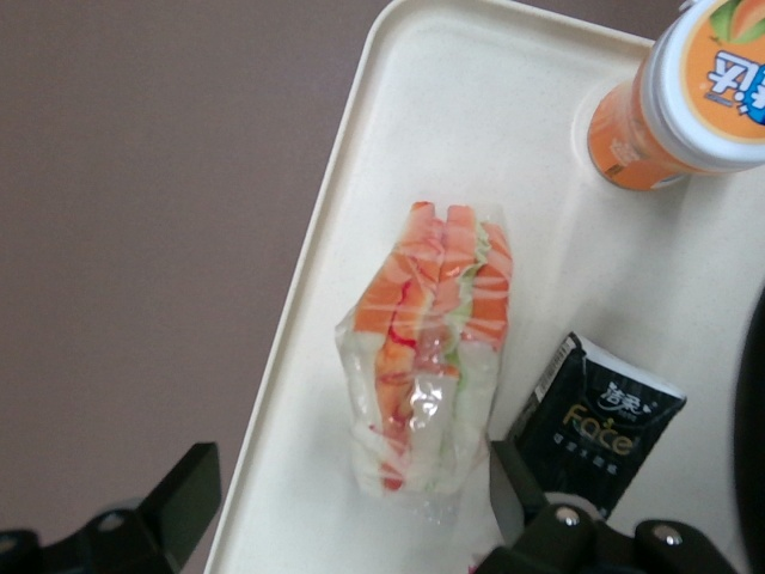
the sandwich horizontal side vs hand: Right
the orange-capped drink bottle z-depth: 13.5 cm
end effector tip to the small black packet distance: 11.4 cm
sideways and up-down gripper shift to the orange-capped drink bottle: Right by 9.9 cm, up by 11.2 cm
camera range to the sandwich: 13.5 cm
